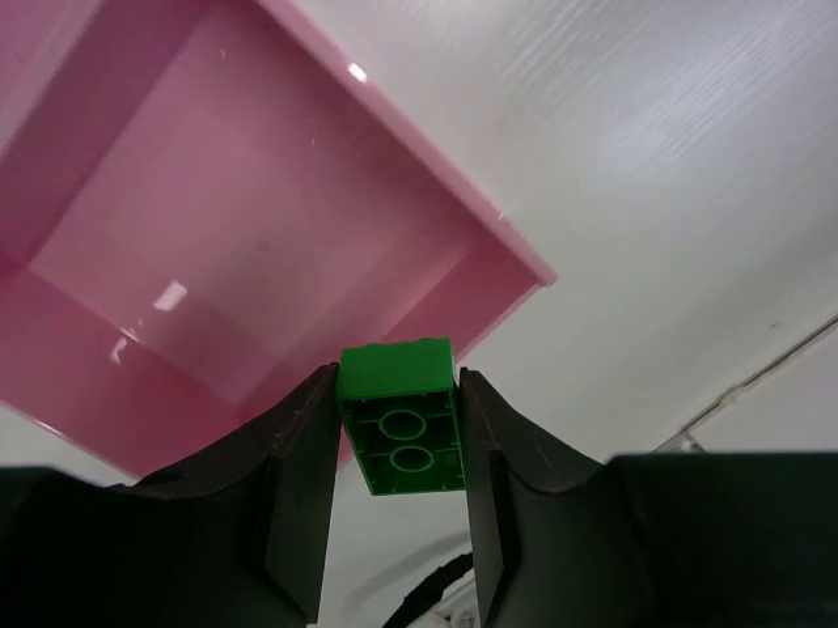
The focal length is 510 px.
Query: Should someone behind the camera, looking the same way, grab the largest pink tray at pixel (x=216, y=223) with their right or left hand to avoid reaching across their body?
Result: left
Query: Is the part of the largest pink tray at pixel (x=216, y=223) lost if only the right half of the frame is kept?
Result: yes
